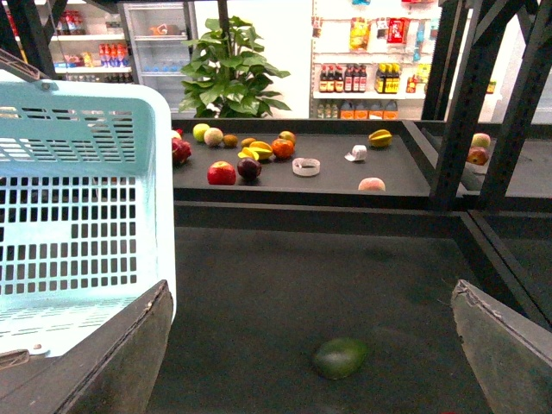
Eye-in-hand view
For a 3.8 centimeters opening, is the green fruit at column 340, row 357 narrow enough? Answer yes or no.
No

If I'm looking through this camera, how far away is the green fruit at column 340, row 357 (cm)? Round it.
Approximately 53 centimeters

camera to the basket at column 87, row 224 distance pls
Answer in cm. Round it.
Approximately 51 centimeters

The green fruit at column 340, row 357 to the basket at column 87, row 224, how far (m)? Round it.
Approximately 0.43 meters

